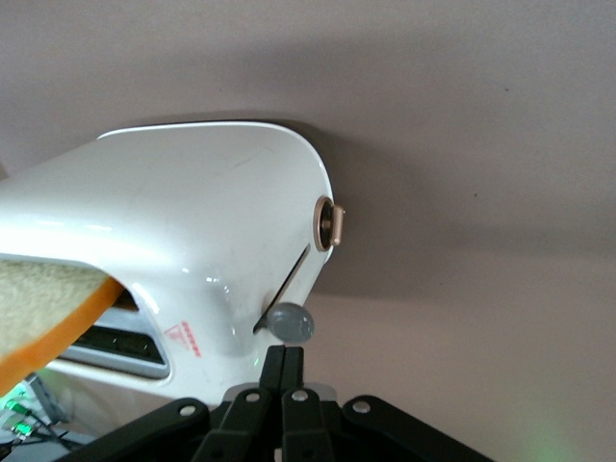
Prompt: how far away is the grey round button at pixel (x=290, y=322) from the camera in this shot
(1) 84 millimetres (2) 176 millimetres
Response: 2

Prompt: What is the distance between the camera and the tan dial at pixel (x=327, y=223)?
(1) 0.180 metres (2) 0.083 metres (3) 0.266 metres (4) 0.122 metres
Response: 3

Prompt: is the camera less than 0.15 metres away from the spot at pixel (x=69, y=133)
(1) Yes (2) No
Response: 2

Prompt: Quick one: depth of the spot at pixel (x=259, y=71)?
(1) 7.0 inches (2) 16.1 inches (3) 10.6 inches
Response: 3

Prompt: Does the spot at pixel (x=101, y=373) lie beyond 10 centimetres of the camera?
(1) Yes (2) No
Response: 1

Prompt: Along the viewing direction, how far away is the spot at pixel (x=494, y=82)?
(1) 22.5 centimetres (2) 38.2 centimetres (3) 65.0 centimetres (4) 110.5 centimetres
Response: 1

